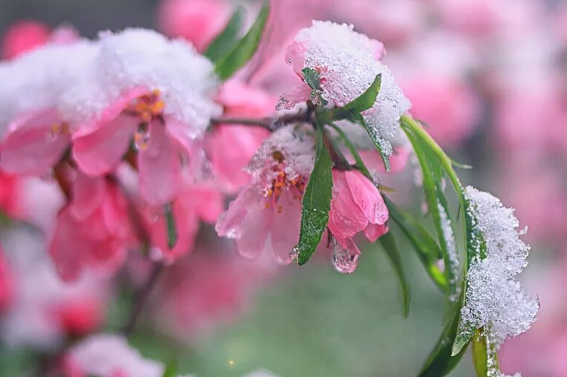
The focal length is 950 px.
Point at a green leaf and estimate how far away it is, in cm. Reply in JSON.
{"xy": [316, 202], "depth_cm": 15.7}
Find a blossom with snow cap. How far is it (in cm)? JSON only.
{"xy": [272, 195], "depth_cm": 17.3}
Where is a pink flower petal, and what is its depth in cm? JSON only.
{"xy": [159, 167], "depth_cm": 18.3}
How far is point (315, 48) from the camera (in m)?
0.165
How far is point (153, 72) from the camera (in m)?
0.182
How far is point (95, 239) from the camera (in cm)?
19.7
